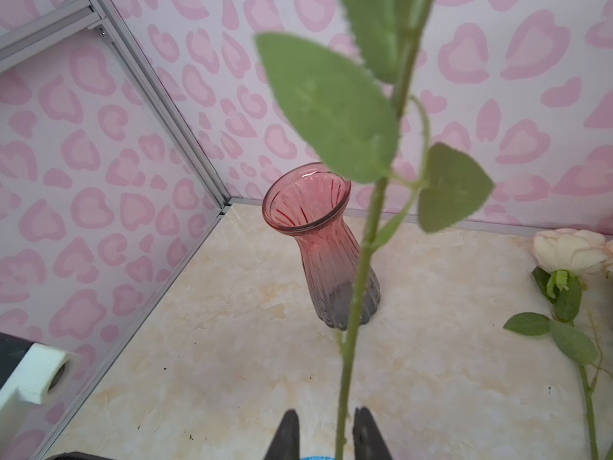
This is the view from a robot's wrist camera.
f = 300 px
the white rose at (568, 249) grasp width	5 centimetres
